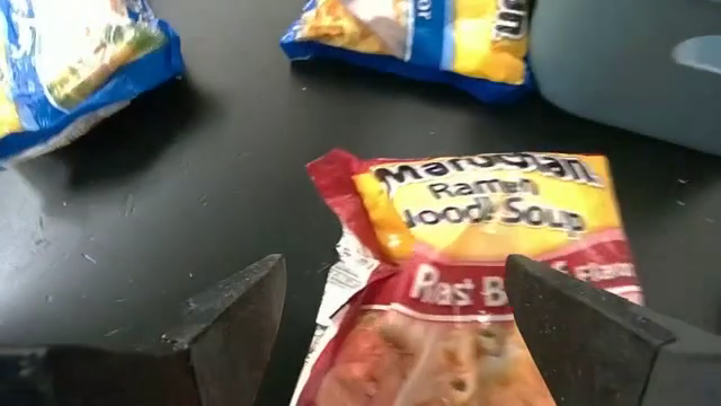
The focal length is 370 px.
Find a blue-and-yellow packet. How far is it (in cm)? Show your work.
Position in the image: (448, 41)
Endpoints: (284, 51), (526, 51)
Apparent size = 526 - 284 = 242 px
Physical size: about 11.5 cm
Depth = focal length * physical size / apparent size = 370 * 11.5 / 242 = 17.6 cm
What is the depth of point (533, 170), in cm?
11.9
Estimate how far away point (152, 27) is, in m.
0.161
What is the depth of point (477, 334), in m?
0.105
